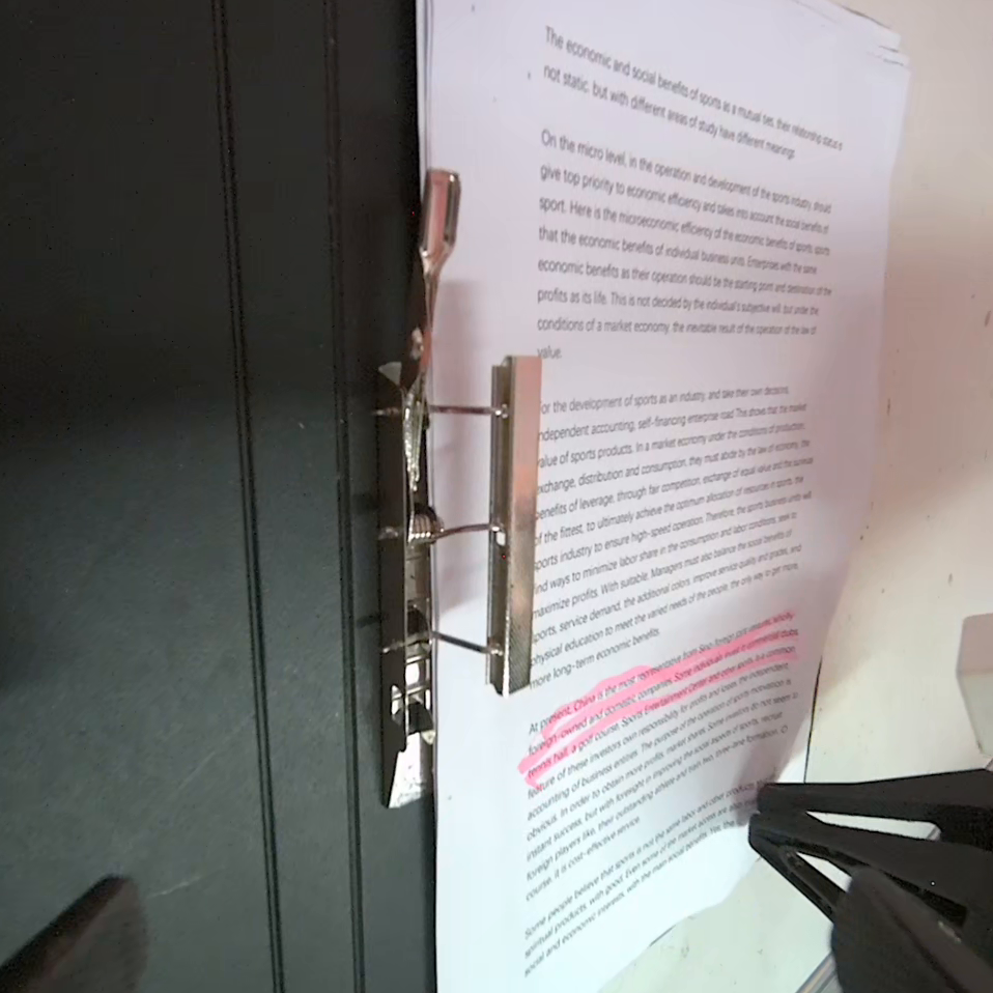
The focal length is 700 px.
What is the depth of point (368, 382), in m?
0.146
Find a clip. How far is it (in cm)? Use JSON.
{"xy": [512, 519], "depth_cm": 14.6}
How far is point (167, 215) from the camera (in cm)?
11.6
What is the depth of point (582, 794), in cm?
21.9
